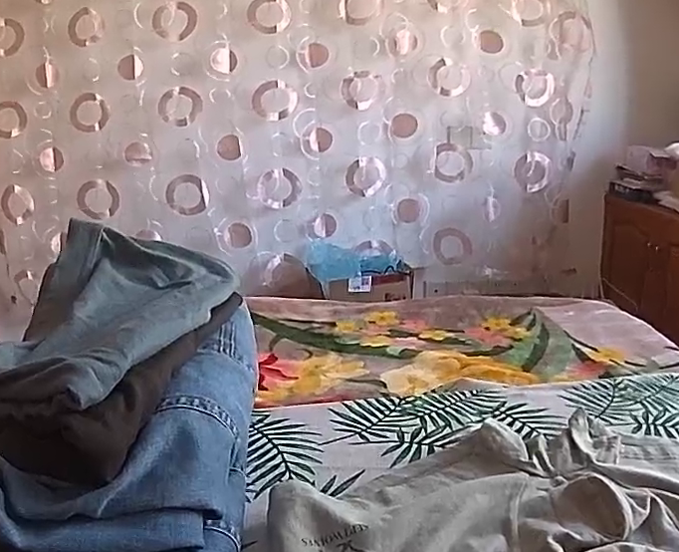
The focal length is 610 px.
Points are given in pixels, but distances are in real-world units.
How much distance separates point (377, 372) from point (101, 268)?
830mm

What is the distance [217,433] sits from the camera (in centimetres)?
30.4

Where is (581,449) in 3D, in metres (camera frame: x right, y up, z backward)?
(0.172, -0.118, -0.400)

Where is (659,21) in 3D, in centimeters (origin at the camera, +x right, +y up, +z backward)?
(123.0, 110.4, -210.2)

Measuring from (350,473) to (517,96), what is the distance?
197.5cm

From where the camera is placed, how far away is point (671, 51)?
2133 mm

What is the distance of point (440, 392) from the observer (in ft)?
1.706

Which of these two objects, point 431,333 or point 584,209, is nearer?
point 431,333

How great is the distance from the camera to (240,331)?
1.398 feet

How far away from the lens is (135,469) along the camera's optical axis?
0.269m

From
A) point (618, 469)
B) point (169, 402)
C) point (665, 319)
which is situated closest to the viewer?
point (169, 402)

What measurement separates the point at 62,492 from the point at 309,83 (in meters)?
1.951

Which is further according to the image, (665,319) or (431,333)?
(665,319)

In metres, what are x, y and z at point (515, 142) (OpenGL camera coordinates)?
(0.616, 0.500, -2.136)

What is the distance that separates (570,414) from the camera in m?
0.476

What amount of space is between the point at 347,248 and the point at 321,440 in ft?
5.772

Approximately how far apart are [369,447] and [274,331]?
3.202ft

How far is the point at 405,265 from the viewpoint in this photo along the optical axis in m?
2.114

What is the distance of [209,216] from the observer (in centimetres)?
211.1

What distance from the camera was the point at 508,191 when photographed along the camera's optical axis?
2.170 m

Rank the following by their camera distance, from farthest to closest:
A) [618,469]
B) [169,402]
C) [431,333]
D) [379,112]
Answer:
[379,112] > [431,333] > [618,469] > [169,402]

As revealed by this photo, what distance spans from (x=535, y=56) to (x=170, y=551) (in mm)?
2194

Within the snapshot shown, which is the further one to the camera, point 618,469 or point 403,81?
point 403,81
